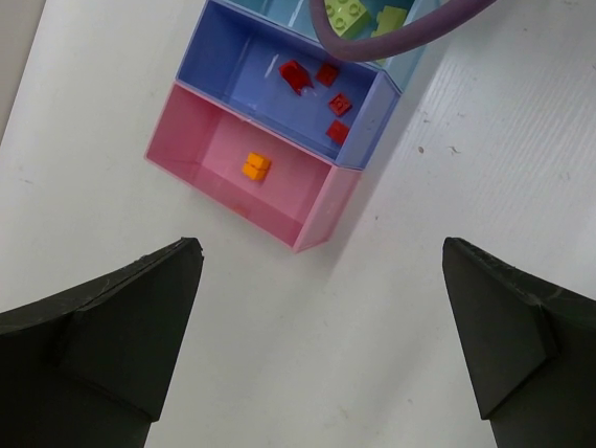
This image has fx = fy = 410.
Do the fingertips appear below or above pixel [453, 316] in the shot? above
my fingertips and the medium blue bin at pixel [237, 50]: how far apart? 30.3 centimeters
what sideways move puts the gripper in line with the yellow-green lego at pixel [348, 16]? 1.9 centimeters to the right
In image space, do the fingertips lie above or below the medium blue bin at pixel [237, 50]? below
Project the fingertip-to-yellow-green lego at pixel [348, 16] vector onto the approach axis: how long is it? 25.7 centimeters
